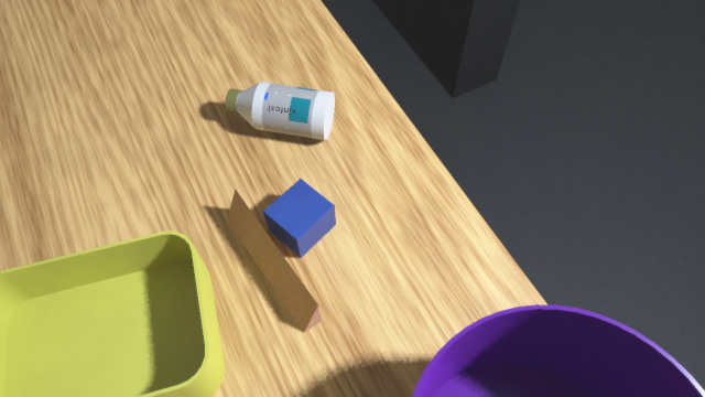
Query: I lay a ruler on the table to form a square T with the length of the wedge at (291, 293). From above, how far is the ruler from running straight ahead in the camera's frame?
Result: 54°
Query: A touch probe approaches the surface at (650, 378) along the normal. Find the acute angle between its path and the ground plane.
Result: 3°
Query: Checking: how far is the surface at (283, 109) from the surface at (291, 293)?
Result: 0.215 m
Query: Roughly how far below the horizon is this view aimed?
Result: 59°
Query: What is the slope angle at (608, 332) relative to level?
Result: 88°
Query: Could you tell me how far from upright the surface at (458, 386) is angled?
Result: 90°
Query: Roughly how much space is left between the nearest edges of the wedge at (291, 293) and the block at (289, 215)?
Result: 0.010 m
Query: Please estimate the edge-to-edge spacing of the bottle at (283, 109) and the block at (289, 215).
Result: 0.072 m
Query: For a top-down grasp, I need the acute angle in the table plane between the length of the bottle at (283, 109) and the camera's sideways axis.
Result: 12°
